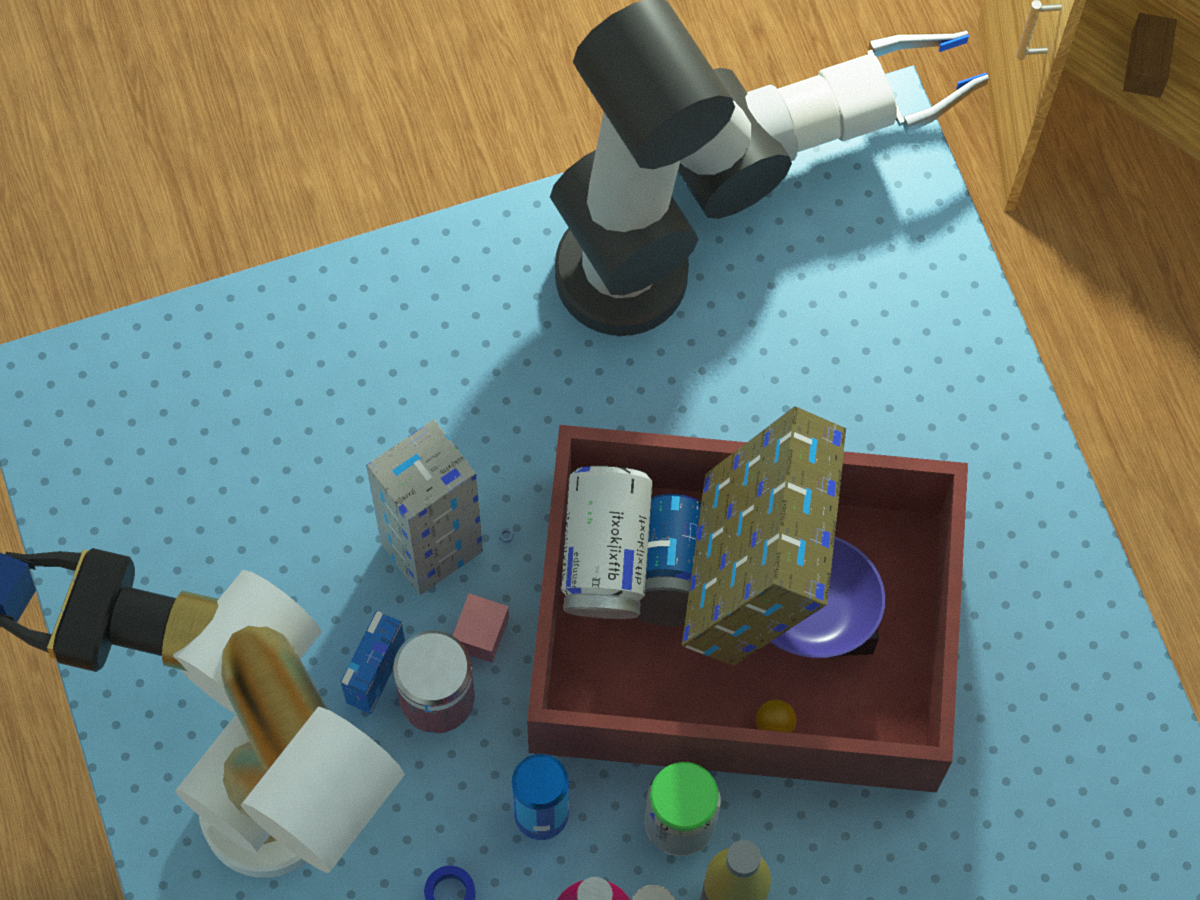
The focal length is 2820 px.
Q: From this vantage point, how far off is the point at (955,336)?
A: Relative to the camera, the point at (955,336) sits at a depth of 2.9 meters.
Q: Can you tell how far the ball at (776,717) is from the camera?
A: Looking through the camera, the ball at (776,717) is about 2.7 meters away.
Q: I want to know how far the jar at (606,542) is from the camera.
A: The depth of the jar at (606,542) is 2.7 meters.
